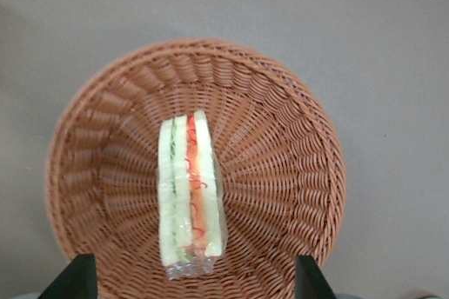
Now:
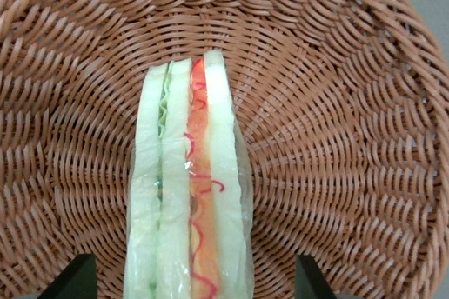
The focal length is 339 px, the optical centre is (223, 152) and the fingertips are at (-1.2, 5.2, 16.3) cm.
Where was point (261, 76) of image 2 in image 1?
[228, 122]
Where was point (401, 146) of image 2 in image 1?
[311, 159]
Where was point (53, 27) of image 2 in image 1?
[107, 101]
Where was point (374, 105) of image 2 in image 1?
[296, 136]
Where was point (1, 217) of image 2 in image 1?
[76, 214]
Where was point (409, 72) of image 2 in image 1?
[307, 119]
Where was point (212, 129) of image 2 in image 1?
[200, 155]
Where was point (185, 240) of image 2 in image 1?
[188, 211]
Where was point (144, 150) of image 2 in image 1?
[163, 169]
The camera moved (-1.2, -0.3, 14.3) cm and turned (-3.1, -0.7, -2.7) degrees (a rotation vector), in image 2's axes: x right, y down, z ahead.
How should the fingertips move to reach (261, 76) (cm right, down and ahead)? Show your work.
Match in image 1: (228, 122)
Lens distortion: small
Without the rotation = (228, 122) rotated by (3.1, 0.7, 2.7) degrees = (234, 104)
Shift in y = 104 - 76 = 28 px
Pixels from centre = 104 - 152 = -48 px
Depth = (focal length * move down - pixels from centre * move ahead) / shift = (339 * (-0.3) - (-48) * 14.3) / 28 = (-101.7 - (-686.4)) / 28 = 584.7 / 28 = 20.9 cm
Right of the camera = (x - centre x) * depth / focal length = (261 - 223) * 20.9 / 339 = 2.3 cm
Down from the camera = (y - centre y) * depth / focal length = (76 - 152) * 20.9 / 339 = -4.7 cm
From the fingertips = (right, down, depth) - fingertips = (2.3, -4.7, 20.9) - (-1.2, 5.2, 16.3) = (3.5, -9.9, 4.6) cm
Between the fingers? no
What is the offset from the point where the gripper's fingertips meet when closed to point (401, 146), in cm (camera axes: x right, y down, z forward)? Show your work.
Match in image 1: (311, 159)
Lens distortion: small
Without the rotation = (311, 159) rotated by (3.1, 0.7, 2.7) degrees = (315, 145)
Shift in x = 315 - 401 = -86 px
Pixels from centre = 315 - 223 = 92 px
Depth = (focal length * move right - pixels from centre * move ahead) / shift = (339 * (-1.2) - 92 * 14.3) / (-86) = (-406.8 - 1315.6) / (-86) = -1722.4 / (-86) = 20.0 cm
Right of the camera ~ 10.6 cm
Down from the camera ~ -0.4 cm
From the fingertips = (right, down, depth) - fingertips = (10.6, -0.4, 20.0) - (-1.2, 5.2, 16.3) = (11.8, -5.6, 3.7) cm
Between the fingers? no
